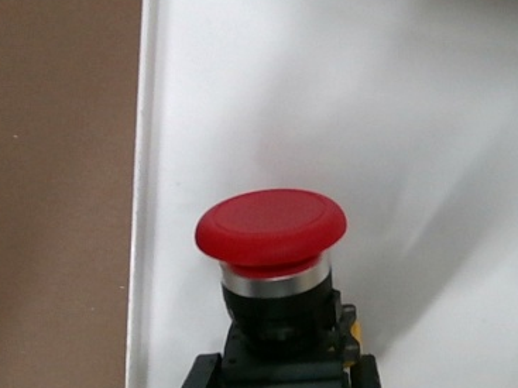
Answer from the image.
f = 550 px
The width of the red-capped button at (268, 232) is 3.7 cm.
